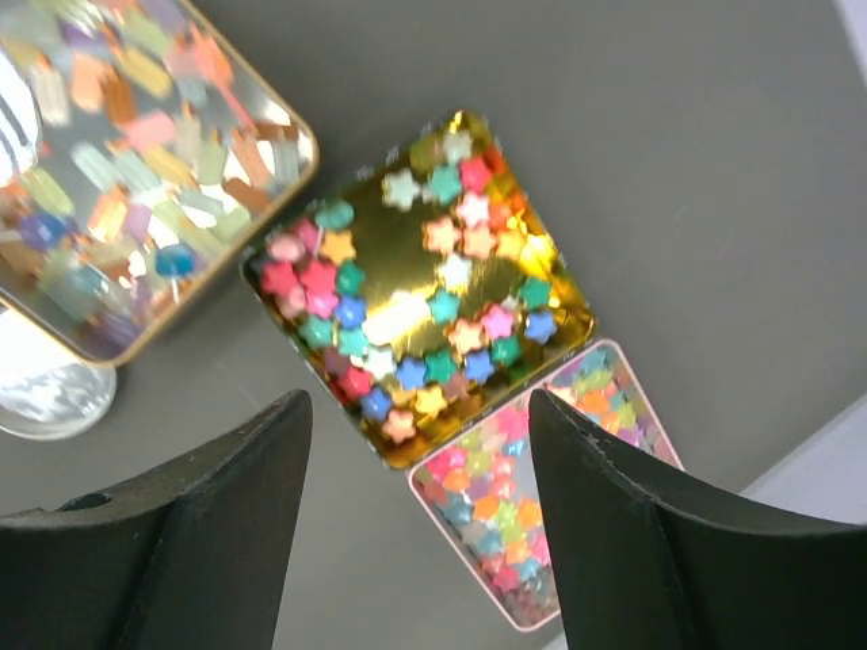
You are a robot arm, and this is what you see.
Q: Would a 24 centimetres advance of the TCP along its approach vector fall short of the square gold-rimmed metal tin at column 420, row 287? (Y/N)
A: N
